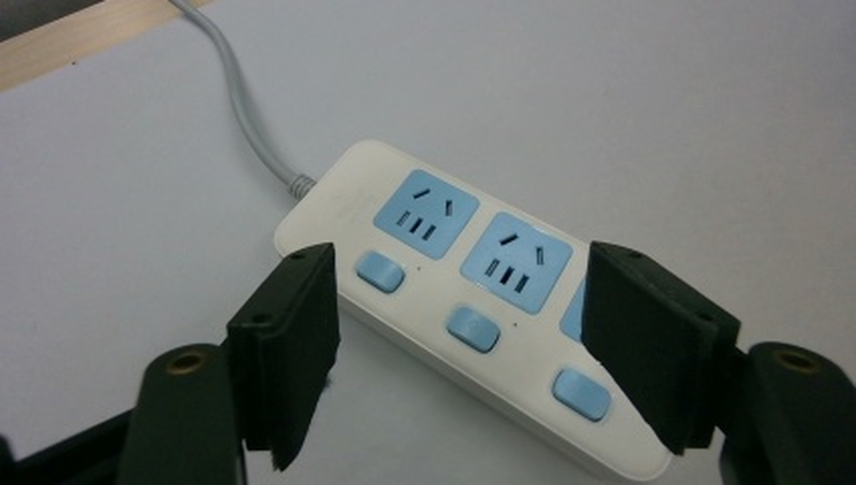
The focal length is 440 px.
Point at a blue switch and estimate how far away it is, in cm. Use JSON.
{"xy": [378, 269], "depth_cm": 17.1}
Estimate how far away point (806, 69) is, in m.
0.266
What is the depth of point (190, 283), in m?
0.205
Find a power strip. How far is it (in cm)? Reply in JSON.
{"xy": [461, 275], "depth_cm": 17.0}
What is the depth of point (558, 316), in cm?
16.1
